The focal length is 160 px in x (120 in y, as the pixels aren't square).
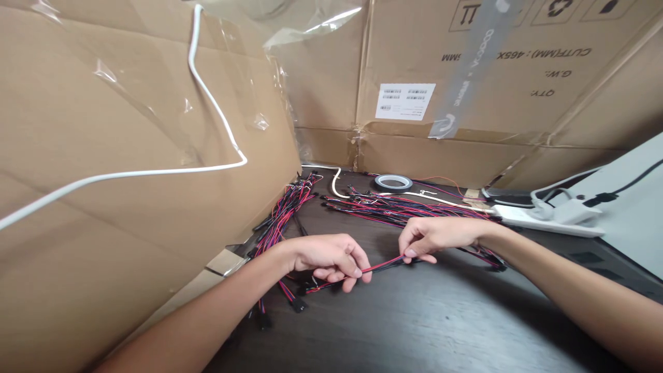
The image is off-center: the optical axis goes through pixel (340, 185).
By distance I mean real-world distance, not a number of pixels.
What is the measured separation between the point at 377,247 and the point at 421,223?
11.3 cm

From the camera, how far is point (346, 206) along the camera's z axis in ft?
1.24

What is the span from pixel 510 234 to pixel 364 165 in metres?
0.37

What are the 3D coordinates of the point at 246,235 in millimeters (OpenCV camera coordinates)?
(-178, 126, 309)

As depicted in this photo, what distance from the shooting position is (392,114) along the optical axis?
1.163 feet

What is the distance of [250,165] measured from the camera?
0.28 m

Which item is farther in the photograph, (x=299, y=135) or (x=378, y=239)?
(x=299, y=135)

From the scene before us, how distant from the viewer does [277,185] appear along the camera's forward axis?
1.268 ft

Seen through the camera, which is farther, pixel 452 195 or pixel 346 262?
pixel 452 195

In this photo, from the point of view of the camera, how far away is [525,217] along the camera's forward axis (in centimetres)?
33.0

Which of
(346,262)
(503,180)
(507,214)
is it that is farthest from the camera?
(503,180)

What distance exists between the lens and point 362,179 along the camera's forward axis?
19.81 inches

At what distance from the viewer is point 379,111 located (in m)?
0.36

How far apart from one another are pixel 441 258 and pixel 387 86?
43.4 cm

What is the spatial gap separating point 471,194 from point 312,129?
19.31 inches

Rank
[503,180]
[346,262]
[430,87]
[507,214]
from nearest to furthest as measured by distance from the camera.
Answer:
1. [346,262]
2. [430,87]
3. [507,214]
4. [503,180]

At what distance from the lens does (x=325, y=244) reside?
21.3 centimetres

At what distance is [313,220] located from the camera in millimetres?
352

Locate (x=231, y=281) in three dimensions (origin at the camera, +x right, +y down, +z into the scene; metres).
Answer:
(-0.124, 0.144, 0.185)

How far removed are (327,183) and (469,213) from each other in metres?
0.35

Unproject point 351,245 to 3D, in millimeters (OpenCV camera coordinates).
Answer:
(16, 118, 242)

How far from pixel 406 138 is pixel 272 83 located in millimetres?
311

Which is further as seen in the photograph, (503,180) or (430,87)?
(503,180)
